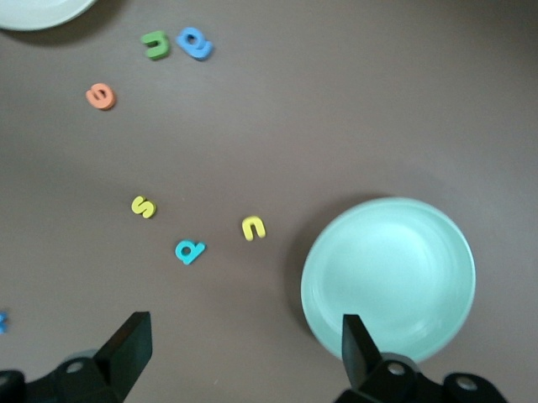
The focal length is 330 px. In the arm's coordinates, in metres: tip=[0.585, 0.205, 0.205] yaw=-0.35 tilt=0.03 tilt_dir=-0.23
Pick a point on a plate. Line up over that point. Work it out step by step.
Plate: pixel (391, 264)
Spot straight below the gripper: (255, 233)
Gap right in the picture ≈ 0.159 m
Gap up in the picture ≈ -0.039 m
Picture right, in the arm's axes = (cos(yaw), sin(yaw)) = (cos(-0.35), sin(-0.35)) = (0.939, -0.343)
Picture up, in the arm's axes = (-sin(yaw), cos(yaw)) = (0.343, 0.939)
Move = gap right × picture right + gap up × picture up = 0.159 × (0.939, -0.343) + (-0.039) × (0.343, 0.939) = (0.136, -0.091) m
Target = tip + move = (0.585, 0.205) + (0.136, -0.091) = (0.721, 0.114) m
Length of the move = √(0.136² + (-0.091)²) = 0.164 m
Lined up to begin with (within 0.02 m)? 0.164 ≥ 0.02, so no
